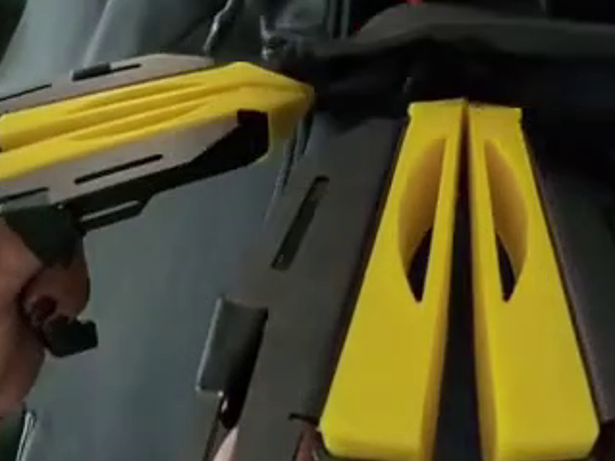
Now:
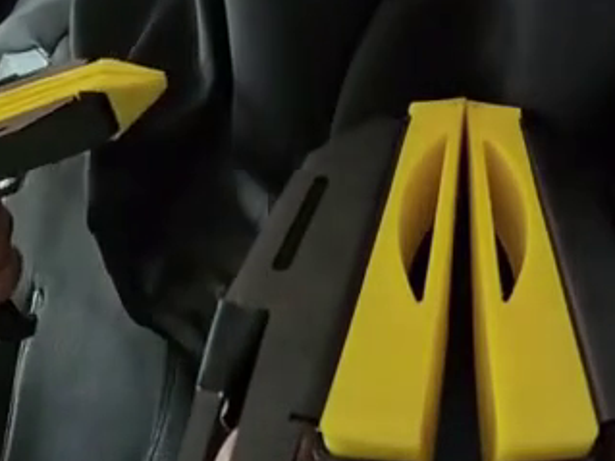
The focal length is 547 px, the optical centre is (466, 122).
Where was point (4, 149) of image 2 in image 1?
moved
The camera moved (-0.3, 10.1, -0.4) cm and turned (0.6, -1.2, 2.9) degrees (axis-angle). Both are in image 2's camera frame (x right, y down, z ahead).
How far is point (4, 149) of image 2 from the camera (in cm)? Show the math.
In image 1: it moved, so can't triangulate
Depth by eye ≈ 16.4 cm
